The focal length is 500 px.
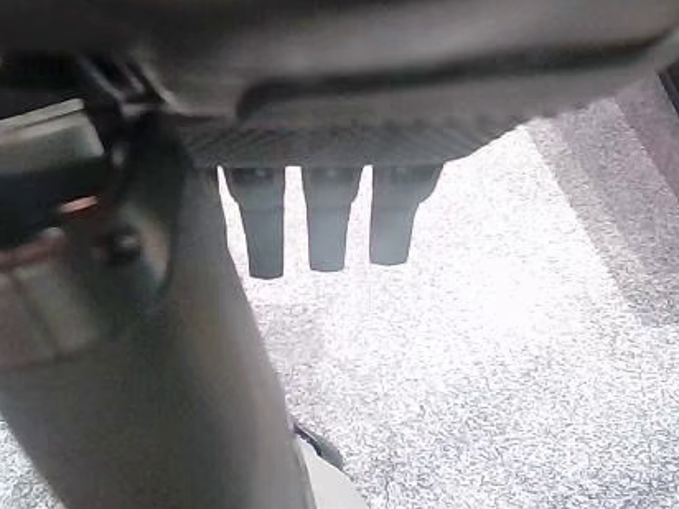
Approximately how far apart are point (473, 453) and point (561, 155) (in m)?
0.40

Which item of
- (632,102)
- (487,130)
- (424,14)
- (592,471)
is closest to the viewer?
(424,14)

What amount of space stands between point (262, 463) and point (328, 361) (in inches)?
20.47

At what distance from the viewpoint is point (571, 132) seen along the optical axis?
703 millimetres

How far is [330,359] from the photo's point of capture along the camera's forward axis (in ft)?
1.93

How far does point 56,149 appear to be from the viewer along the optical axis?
0.06 meters

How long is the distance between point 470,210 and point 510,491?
33.8cm

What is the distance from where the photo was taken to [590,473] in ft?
1.90

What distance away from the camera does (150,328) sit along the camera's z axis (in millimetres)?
57

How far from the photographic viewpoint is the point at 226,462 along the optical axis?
0.07 m

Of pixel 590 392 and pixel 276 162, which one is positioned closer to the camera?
pixel 276 162

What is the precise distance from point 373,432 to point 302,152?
546 millimetres

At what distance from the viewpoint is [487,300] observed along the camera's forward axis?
624mm

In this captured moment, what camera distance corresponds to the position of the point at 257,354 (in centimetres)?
7.6

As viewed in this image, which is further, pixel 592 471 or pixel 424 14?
pixel 592 471

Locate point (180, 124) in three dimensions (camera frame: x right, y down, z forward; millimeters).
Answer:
(-20, -16, 62)

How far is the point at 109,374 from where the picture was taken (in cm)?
5.7

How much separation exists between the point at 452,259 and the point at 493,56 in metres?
0.59

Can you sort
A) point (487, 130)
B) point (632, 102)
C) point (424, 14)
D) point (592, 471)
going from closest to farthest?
point (424, 14), point (487, 130), point (592, 471), point (632, 102)

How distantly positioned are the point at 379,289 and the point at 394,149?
548mm

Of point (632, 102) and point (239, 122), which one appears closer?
point (239, 122)

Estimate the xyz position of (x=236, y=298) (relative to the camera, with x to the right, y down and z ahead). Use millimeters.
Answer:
(-15, 6, 70)

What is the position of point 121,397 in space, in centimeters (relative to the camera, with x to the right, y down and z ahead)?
(-2.7, 1.8, 5.8)
